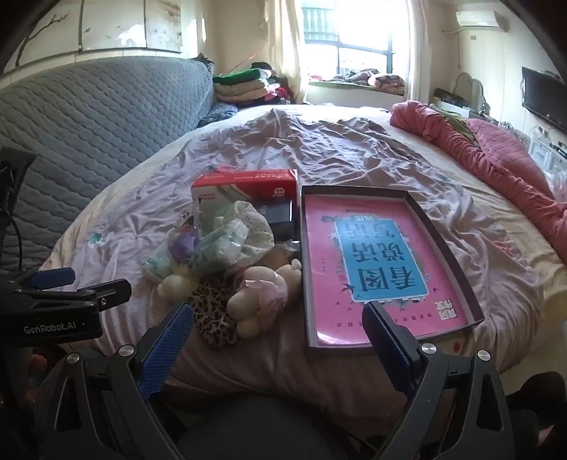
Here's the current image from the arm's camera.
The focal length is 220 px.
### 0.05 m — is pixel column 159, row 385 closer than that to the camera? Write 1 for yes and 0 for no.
0

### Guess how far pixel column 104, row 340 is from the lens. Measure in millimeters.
205 mm

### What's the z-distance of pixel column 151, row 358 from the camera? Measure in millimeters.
64 mm

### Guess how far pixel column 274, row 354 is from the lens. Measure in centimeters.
20.6 cm

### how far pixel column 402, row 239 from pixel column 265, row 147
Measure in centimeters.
52.3 cm

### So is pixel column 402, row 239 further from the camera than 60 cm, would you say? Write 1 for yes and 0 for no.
0

